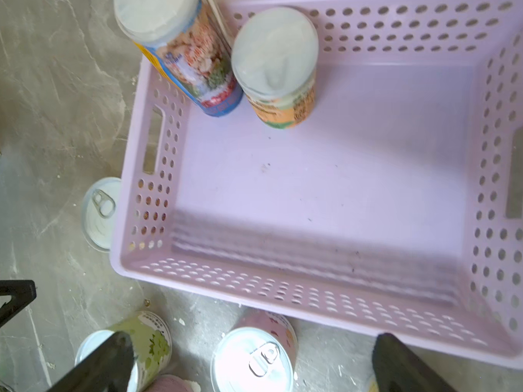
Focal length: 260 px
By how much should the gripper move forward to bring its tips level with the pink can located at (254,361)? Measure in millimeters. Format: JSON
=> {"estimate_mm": 84}
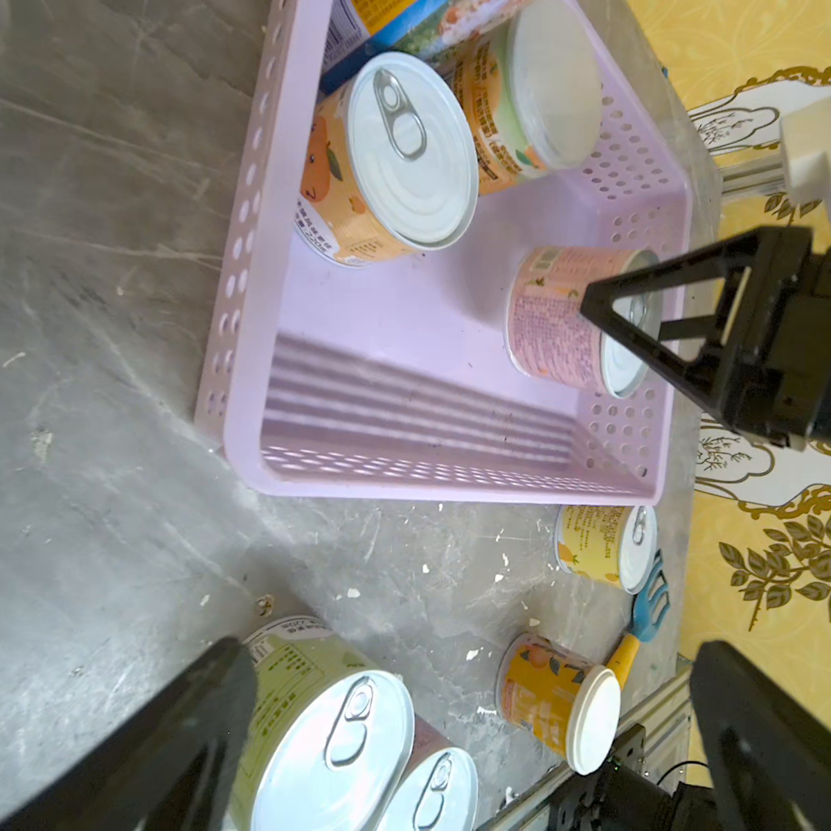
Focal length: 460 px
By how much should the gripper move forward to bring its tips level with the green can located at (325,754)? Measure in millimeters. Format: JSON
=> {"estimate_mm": 45}
